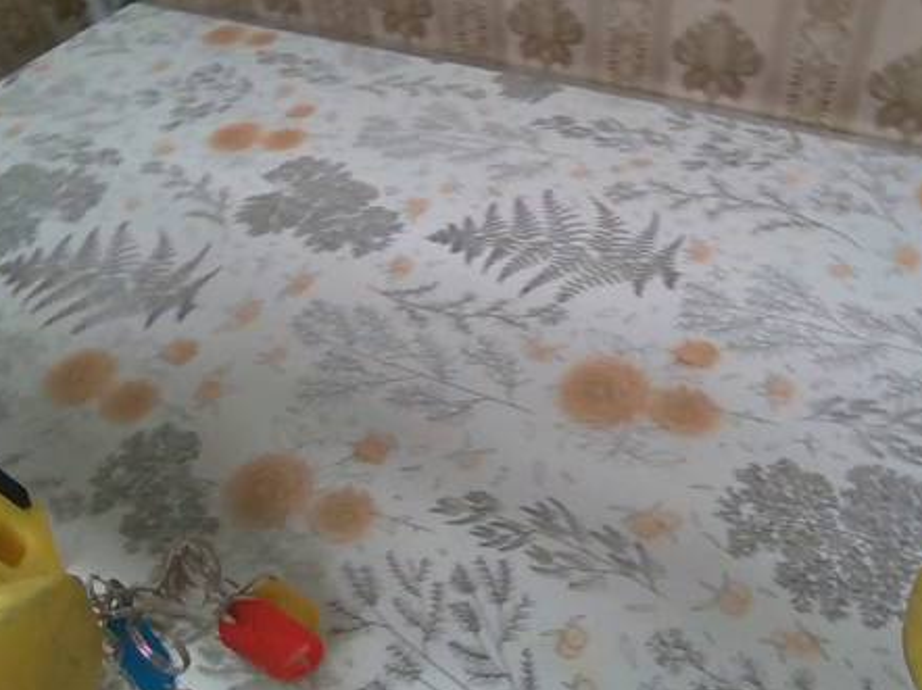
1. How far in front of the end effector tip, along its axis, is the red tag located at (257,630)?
5.9 inches.
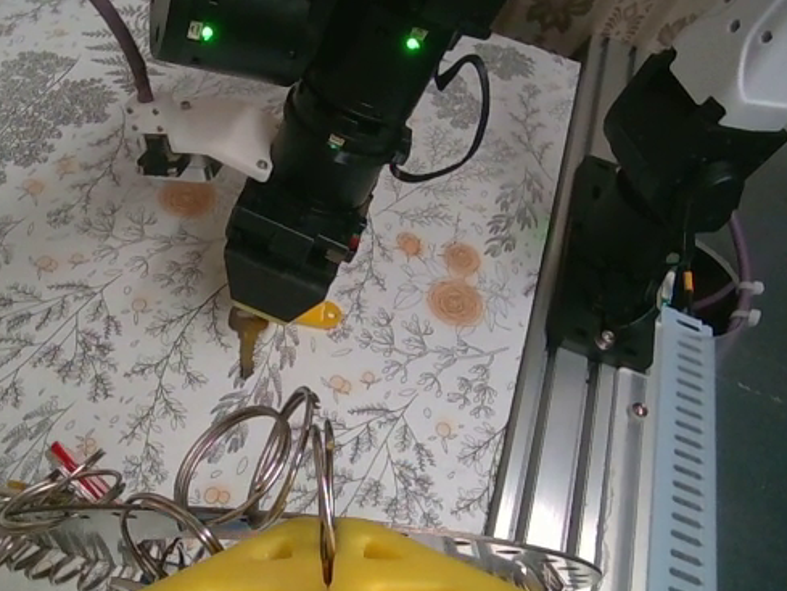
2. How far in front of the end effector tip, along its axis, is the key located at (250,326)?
11.0 inches.
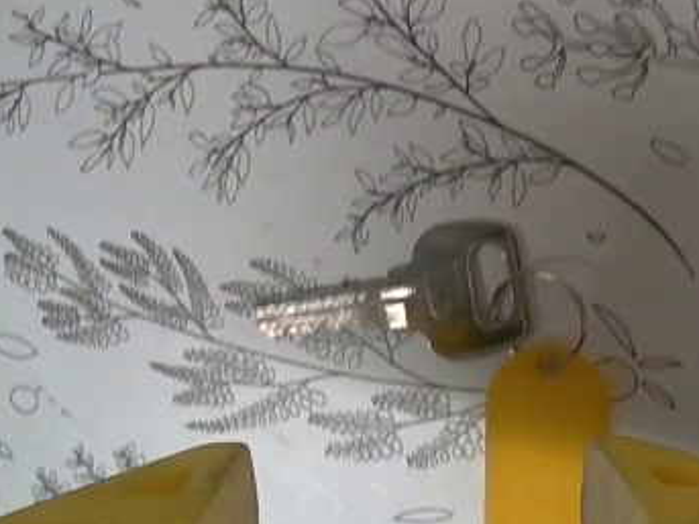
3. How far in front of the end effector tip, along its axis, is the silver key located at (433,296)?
2.2 inches.
